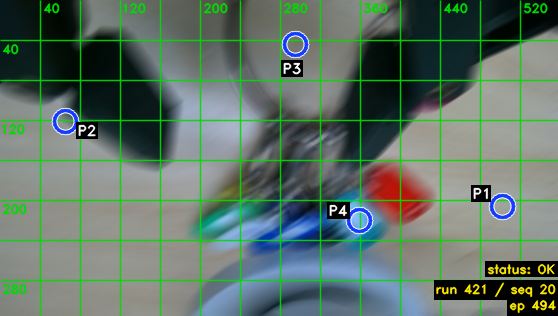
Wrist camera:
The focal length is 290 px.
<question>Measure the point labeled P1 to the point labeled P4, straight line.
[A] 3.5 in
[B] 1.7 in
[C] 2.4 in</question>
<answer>A</answer>
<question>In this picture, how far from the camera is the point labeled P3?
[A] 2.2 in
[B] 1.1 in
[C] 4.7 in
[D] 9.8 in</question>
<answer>C</answer>
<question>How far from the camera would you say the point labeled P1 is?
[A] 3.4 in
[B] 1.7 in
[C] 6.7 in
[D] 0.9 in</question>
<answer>C</answer>
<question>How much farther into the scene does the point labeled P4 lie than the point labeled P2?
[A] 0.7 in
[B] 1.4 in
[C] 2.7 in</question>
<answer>B</answer>
